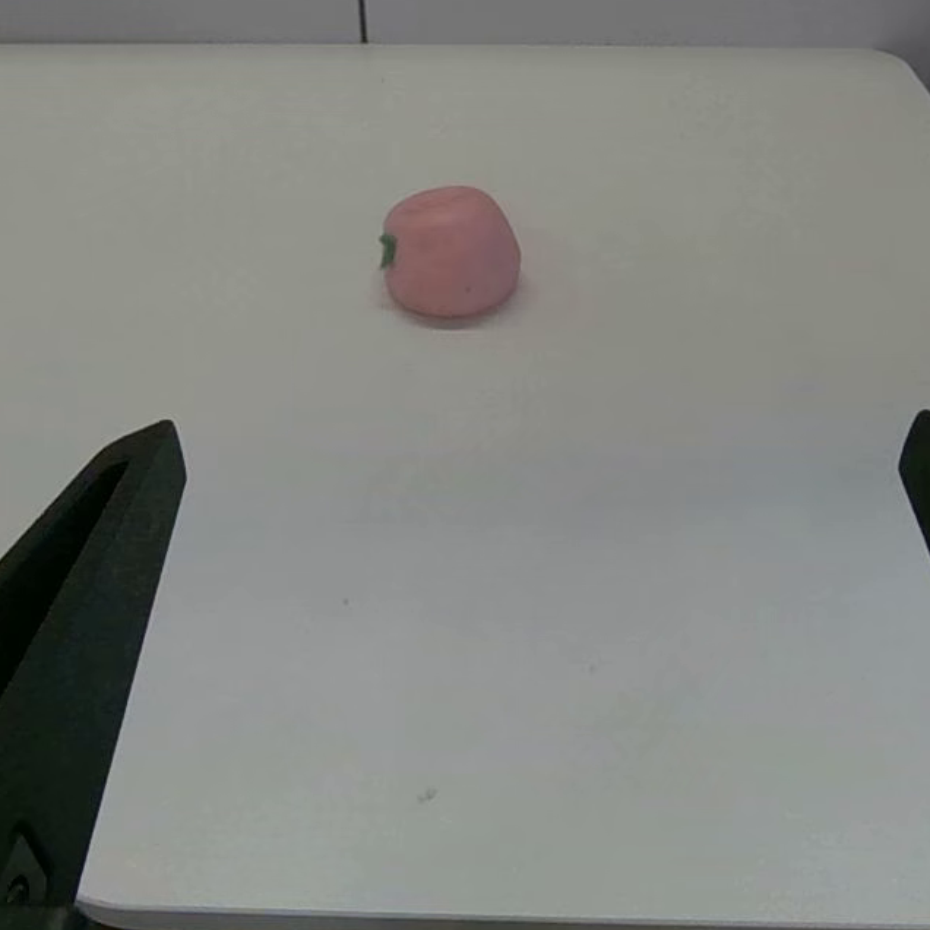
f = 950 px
Input: How far does the peach lie from the point of view of this shot? Tell me briefly.
Output: Looking through the camera, the peach is about 0.400 meters away.
Input: Teleop here, how wide is the peach so I can set the jaws? Tell me briefly.
Output: The real-world width of the peach is close to 0.060 meters.
